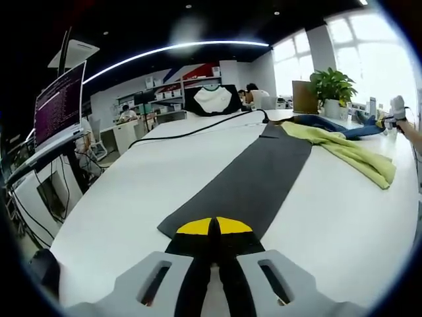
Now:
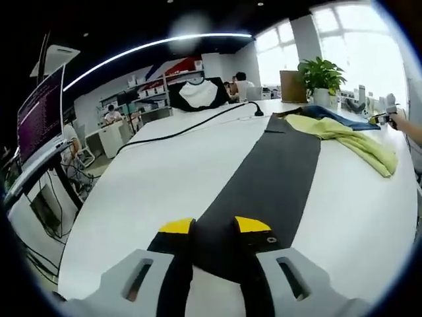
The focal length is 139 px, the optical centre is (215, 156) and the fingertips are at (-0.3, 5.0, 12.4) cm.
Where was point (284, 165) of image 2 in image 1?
[270, 167]
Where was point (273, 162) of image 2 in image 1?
[260, 164]
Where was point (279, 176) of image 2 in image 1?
[263, 176]
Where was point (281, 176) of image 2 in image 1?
[265, 177]
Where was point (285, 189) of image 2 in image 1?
[264, 189]
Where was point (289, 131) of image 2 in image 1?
[283, 136]
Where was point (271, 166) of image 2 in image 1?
[257, 167]
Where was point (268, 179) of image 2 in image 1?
[251, 178]
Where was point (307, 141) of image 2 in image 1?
[298, 146]
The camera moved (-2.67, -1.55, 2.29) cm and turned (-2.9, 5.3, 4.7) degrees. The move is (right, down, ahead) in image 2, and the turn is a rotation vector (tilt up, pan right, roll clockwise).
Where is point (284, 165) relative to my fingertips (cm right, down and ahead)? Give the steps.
In image 1: (270, 167)
Lens distortion: too large to triangulate
Depth by eye ≈ 17.8 cm
Right of the camera ≈ 9.6 cm
Down from the camera ≈ 1.2 cm
From the fingertips = (right, down, depth) - fingertips = (9.6, 1.2, 17.8) - (-0.3, 5.0, 12.4) = (9.9, -3.8, 5.4) cm
Between the fingers? no
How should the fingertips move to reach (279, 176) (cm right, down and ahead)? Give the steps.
In image 1: (263, 176)
Lens distortion: too large to triangulate
Depth by eye ≈ 16.1 cm
Right of the camera ≈ 8.0 cm
Down from the camera ≈ 2.4 cm
From the fingertips = (right, down, depth) - fingertips = (8.0, 2.4, 16.1) - (-0.3, 5.0, 12.4) = (8.3, -2.6, 3.7) cm
Between the fingers? no
